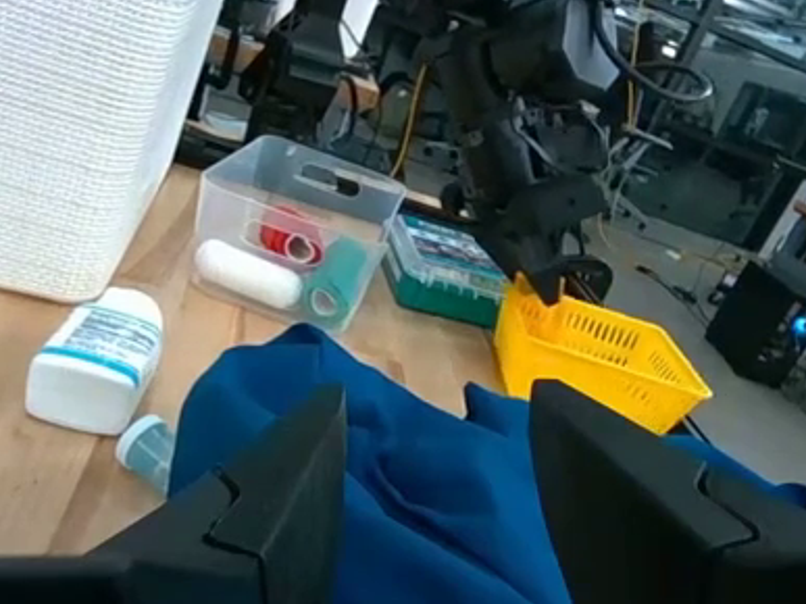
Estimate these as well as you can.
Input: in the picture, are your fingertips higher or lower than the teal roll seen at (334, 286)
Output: The fingertips are lower in the picture.
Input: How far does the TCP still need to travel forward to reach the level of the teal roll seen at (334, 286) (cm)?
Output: 36.4 centimeters.
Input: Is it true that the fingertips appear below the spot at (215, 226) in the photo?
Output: Yes.
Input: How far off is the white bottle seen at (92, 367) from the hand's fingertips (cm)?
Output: Something like 25.0 centimeters.
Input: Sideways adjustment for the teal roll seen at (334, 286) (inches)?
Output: 1.9 inches left, roughly.
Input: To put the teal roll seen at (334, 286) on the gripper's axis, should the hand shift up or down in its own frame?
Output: The gripper should go down.
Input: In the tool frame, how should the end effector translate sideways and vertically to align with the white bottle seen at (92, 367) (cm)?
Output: Shift 14.6 centimeters left and 8.0 centimeters down.
